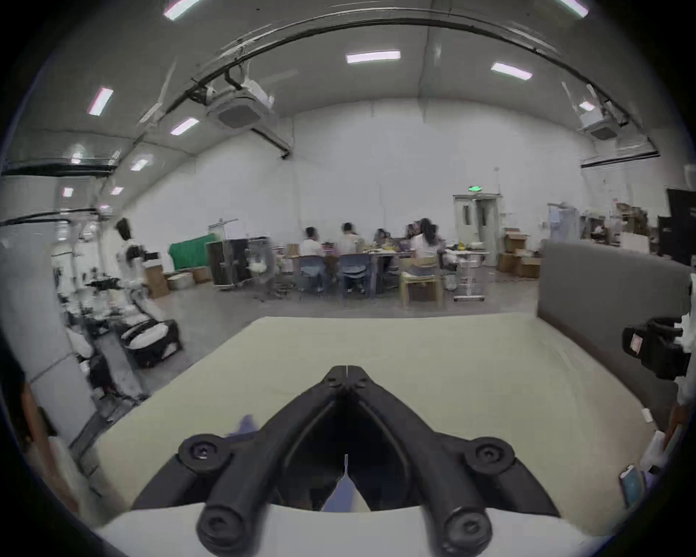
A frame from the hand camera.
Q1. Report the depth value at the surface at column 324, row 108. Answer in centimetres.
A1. 517.5 cm.

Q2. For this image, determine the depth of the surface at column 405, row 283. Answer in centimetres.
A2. 293.8 cm.

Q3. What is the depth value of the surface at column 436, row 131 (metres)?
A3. 4.789 m.

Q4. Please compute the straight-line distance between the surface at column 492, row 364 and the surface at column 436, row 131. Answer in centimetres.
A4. 655.3 cm.

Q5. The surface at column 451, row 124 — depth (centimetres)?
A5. 462.7 cm.

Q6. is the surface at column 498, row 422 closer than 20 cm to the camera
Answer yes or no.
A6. No.

